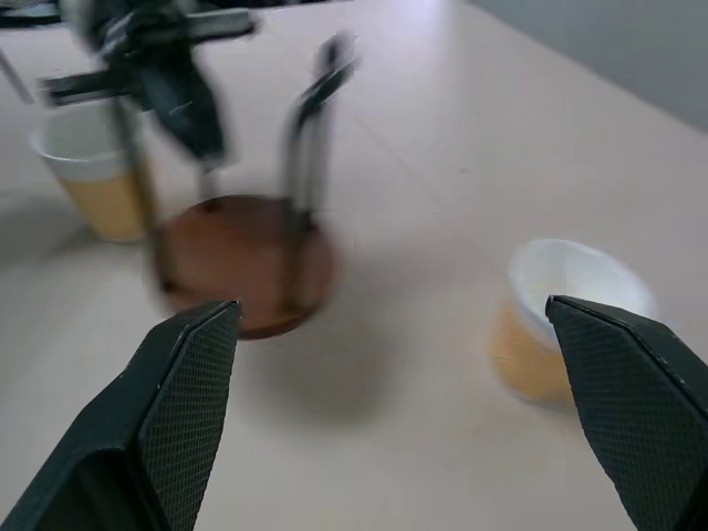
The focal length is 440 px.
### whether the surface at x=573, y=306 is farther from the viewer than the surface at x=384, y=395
No.

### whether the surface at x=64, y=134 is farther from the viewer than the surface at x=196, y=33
Yes.

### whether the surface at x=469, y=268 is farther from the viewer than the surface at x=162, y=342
Yes.

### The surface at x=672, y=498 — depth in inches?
The z-distance from the camera to the surface at x=672, y=498 is 2.5 in.

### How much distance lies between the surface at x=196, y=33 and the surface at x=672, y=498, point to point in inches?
From the surface at x=196, y=33 to the surface at x=672, y=498 it is 9.4 in.

